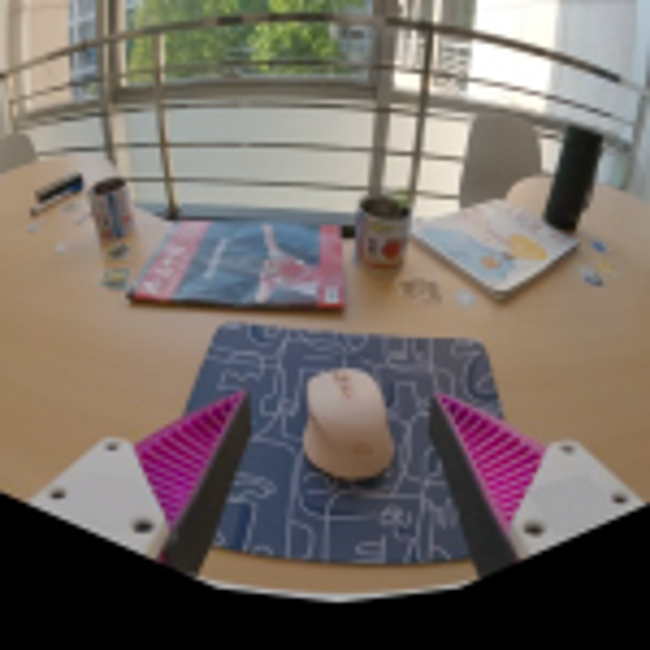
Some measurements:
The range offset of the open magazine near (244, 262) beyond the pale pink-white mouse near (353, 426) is 8.6 inches.
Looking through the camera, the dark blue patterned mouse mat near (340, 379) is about 13.0 inches away.
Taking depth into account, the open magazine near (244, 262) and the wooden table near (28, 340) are 13.0 inches apart.
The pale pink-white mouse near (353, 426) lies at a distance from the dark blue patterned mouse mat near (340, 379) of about 2.0 inches.
